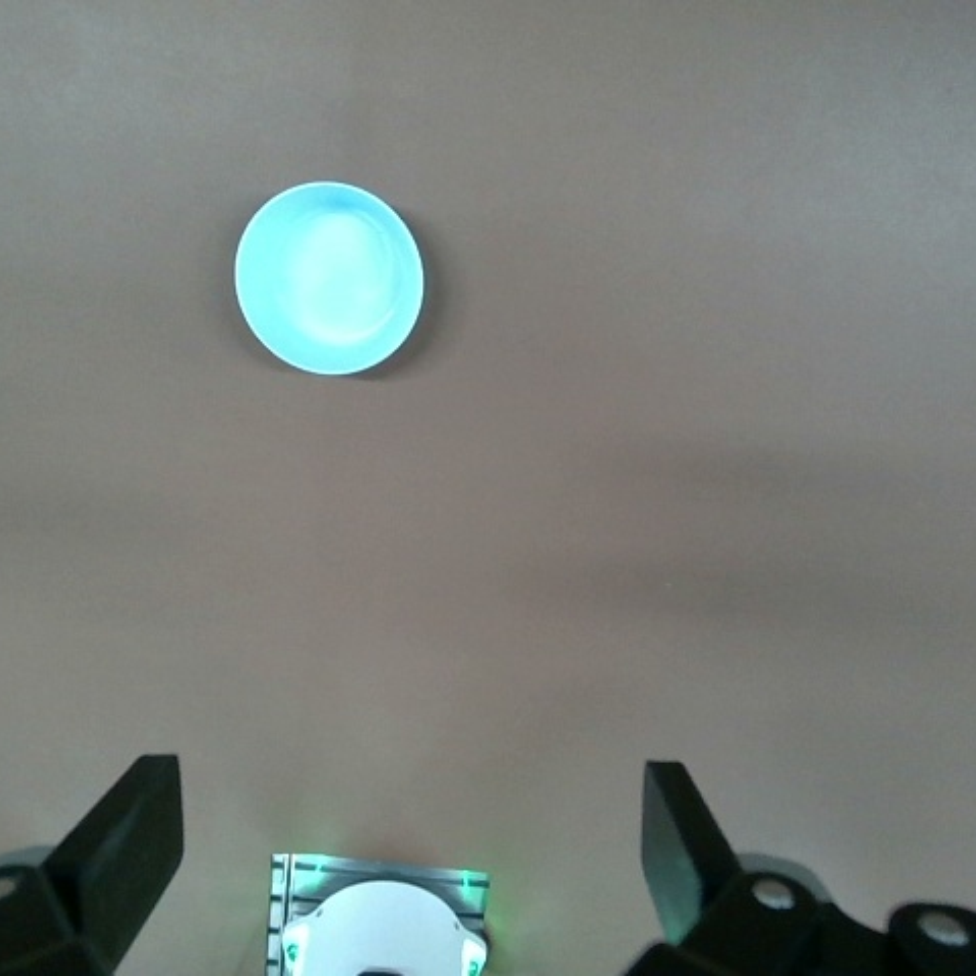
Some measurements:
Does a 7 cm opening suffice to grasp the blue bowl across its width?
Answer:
no
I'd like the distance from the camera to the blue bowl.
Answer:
approx. 54.0 cm
